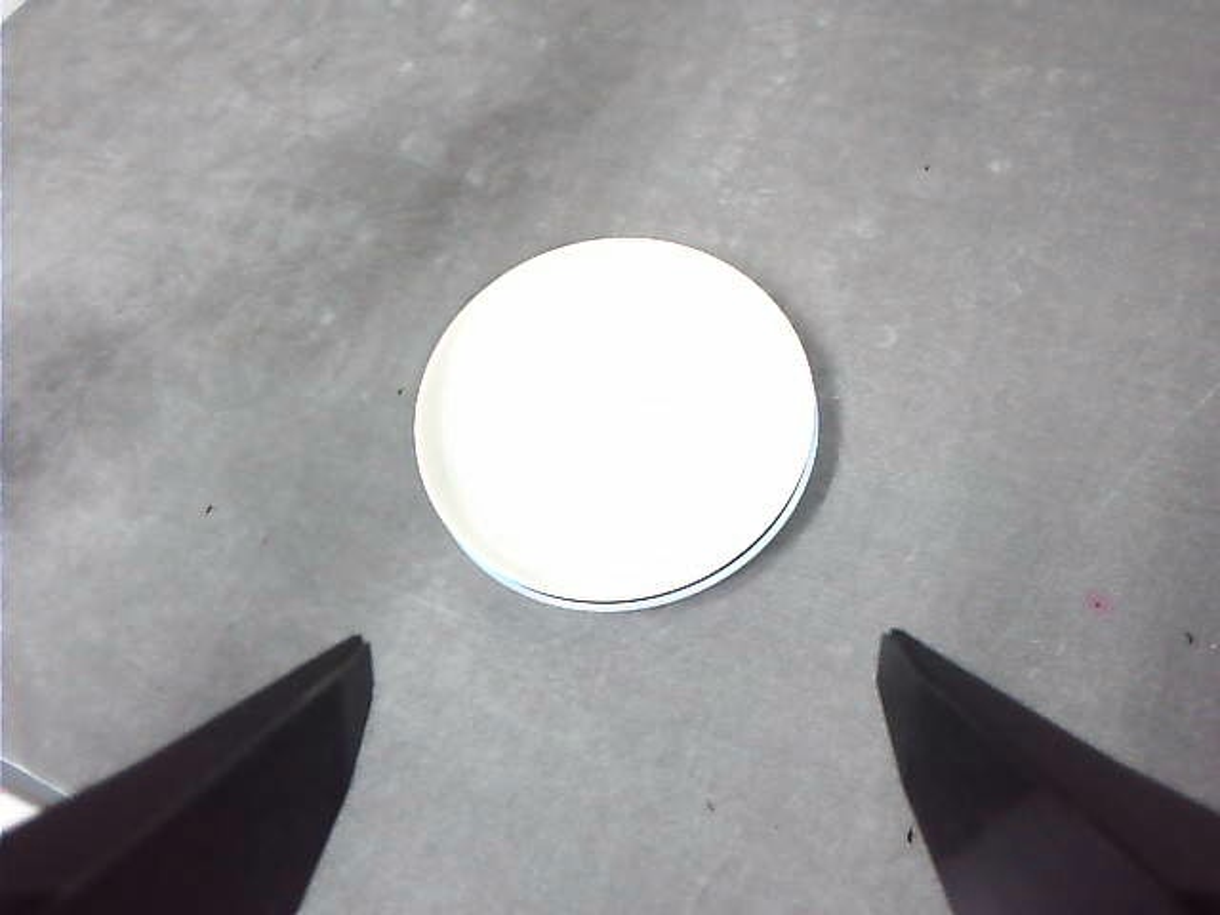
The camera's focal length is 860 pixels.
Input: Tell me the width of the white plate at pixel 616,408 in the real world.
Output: around 20.6 centimeters
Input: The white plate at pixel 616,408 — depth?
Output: around 46.4 centimeters
